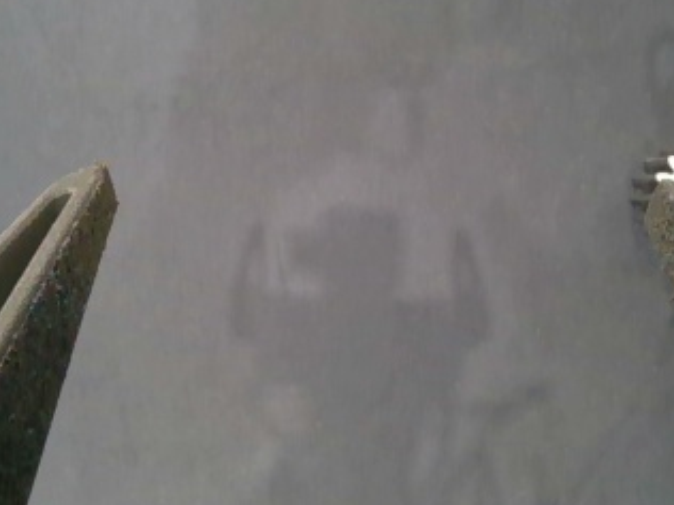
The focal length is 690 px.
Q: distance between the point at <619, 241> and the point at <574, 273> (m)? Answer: 0.03m
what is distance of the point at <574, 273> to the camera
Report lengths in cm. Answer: 38cm
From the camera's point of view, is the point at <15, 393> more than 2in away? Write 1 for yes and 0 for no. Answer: 1
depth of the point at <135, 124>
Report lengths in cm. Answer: 37cm
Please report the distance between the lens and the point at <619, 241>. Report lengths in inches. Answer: 15in
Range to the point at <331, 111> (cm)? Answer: 37cm
